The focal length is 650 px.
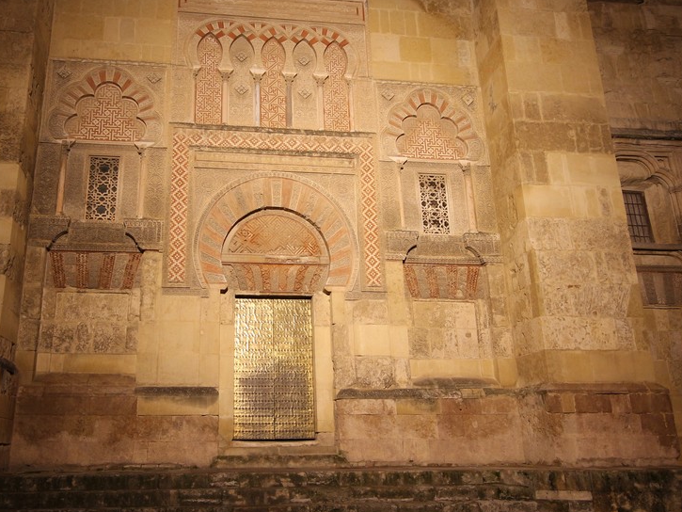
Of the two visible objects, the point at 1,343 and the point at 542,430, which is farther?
the point at 542,430

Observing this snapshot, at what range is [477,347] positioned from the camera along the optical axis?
8128 mm

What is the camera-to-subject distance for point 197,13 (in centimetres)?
844

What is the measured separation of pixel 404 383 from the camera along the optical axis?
7736mm

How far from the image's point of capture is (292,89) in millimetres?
8564

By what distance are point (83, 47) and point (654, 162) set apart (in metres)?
7.76

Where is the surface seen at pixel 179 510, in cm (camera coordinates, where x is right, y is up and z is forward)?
(-134, -210, 532)

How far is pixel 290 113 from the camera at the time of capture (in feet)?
27.7

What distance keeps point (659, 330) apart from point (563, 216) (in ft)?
6.67

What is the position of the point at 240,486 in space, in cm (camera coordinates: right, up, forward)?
(-93, -211, 595)

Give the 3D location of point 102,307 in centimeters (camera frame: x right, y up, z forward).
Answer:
(-273, -59, 720)

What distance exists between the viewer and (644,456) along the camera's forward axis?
7236mm

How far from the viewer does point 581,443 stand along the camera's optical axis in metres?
7.12

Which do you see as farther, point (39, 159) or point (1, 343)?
point (39, 159)

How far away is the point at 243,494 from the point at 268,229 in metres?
3.27

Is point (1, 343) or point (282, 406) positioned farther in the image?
point (282, 406)

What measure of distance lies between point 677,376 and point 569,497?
3.01 m

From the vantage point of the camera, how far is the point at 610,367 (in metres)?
7.46

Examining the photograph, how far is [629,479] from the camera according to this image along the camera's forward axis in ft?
21.1

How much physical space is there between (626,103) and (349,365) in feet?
18.1

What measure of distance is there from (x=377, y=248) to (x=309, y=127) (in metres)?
1.82
